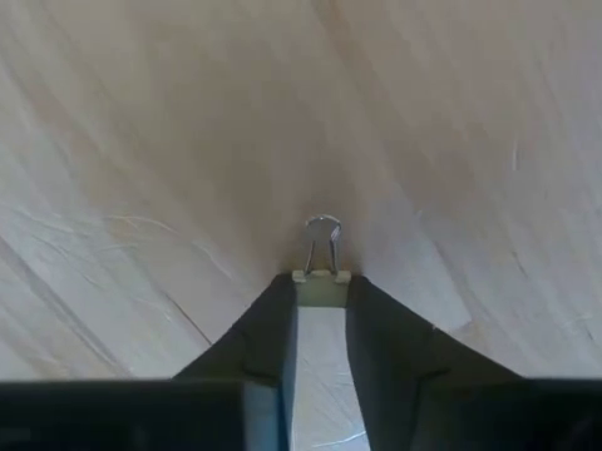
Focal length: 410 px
range to the point at x=354, y=128: 0.08m
the binder clip at x=322, y=278 range from camera: 0.10m
the point at x=566, y=125 range from camera: 0.08m
the point at x=549, y=317 range from camera: 0.10m
the binder clip at x=322, y=278 → the point at x=566, y=125 length: 0.06m
measured depth of the point at x=98, y=291: 0.09m
